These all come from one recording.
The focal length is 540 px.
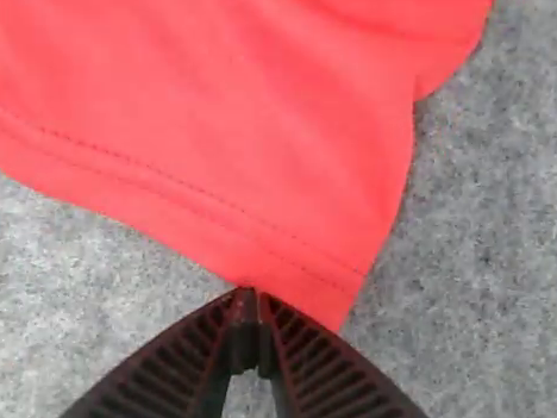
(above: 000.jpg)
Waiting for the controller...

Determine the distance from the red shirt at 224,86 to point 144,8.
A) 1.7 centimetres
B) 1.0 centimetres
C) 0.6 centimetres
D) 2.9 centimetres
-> D
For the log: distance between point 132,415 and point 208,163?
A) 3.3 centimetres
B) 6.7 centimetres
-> B
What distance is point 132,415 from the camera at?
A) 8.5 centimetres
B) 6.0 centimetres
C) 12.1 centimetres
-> A
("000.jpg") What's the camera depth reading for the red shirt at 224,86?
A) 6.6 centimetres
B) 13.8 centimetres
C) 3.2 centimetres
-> B
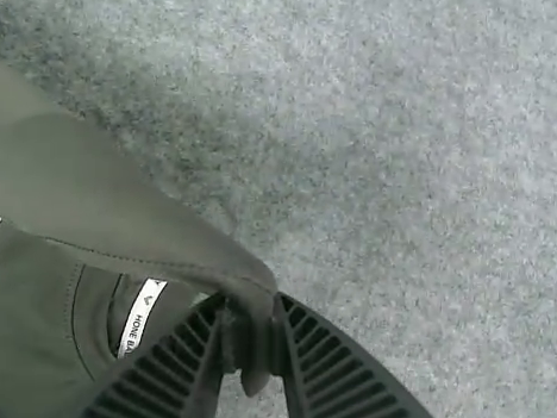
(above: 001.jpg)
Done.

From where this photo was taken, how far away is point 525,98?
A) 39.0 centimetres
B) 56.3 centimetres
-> A
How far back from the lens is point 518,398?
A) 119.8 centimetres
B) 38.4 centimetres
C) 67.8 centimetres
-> B
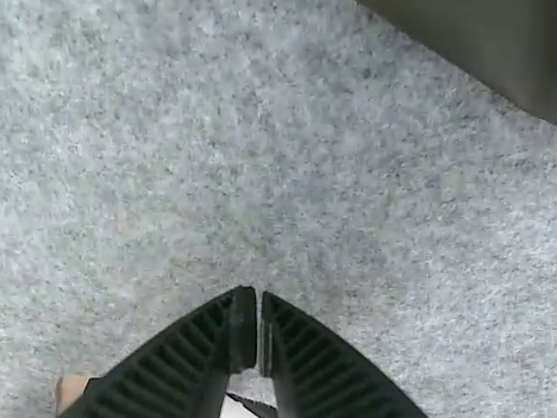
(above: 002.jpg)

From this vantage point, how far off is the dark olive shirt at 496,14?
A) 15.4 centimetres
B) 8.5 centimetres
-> A
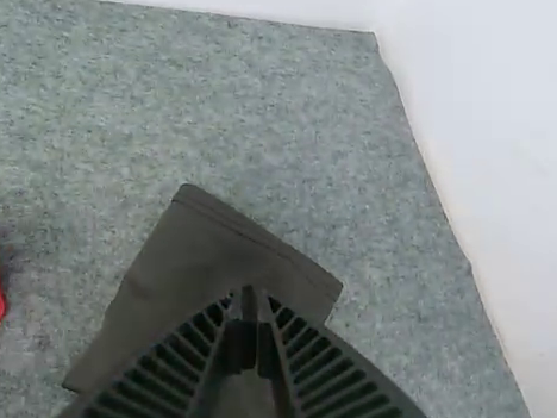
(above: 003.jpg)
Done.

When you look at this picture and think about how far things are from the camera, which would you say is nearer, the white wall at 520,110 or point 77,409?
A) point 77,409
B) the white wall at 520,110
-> A
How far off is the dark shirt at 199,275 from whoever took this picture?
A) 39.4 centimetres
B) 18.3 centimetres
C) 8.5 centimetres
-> A
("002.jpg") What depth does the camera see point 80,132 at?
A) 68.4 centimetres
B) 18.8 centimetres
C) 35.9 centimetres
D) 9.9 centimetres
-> B
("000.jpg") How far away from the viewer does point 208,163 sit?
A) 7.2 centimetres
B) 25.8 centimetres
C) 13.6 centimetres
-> C
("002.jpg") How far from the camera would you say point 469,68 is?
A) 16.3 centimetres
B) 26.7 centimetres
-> A
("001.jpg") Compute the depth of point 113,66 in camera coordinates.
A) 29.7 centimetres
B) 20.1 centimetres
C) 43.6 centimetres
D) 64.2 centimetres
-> A
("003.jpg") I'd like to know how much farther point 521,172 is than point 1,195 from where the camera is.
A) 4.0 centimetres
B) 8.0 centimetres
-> B
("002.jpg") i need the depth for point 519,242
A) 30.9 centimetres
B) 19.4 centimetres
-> B
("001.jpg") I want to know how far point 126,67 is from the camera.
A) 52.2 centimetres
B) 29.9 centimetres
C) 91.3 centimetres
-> B
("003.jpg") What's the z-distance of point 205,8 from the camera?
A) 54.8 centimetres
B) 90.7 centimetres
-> A
